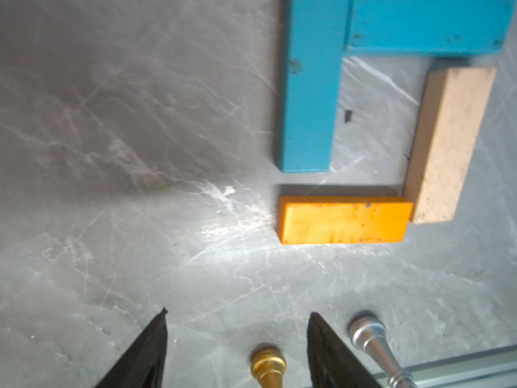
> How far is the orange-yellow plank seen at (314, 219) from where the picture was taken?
5.7 in
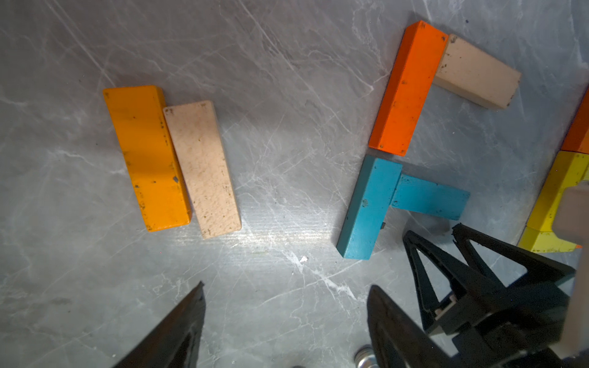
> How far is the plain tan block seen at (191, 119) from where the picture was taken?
5.1 in
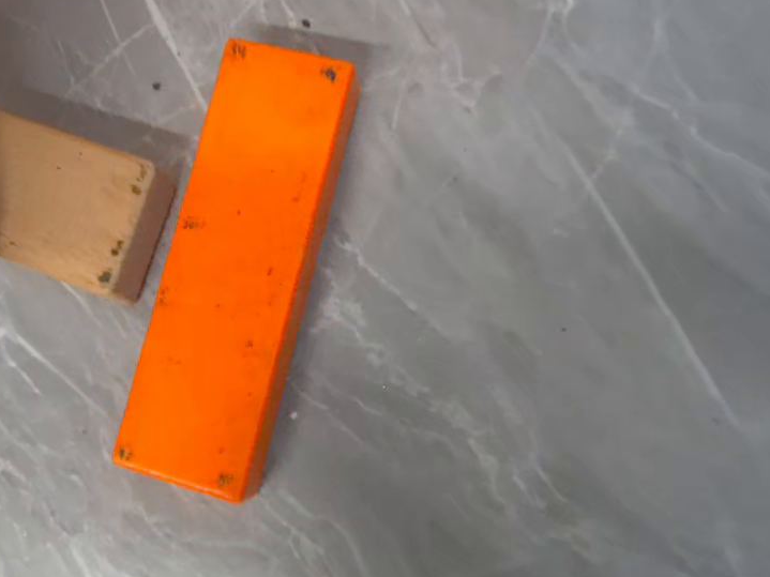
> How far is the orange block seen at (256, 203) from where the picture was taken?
6.0 in
